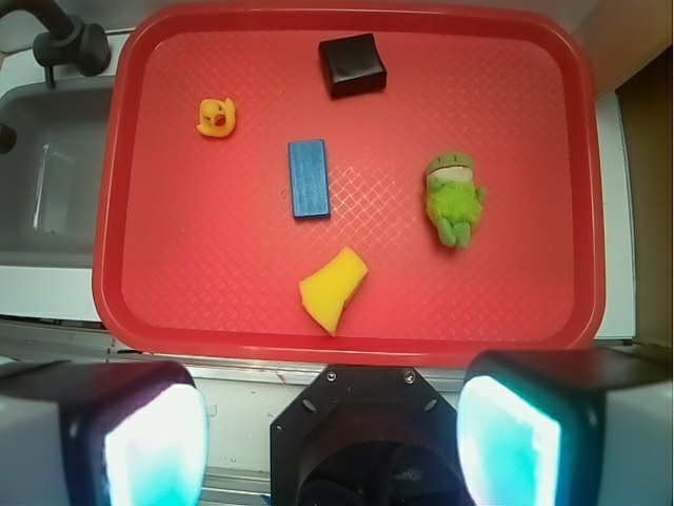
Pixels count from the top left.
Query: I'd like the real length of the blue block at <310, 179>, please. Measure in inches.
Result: 2.5 in
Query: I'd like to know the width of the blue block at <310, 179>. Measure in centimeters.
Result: 3.1 cm
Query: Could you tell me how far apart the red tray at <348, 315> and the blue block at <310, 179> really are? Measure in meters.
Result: 0.114 m
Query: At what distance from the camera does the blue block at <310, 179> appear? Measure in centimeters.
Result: 28.2 cm
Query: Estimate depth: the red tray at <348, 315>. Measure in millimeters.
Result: 280 mm
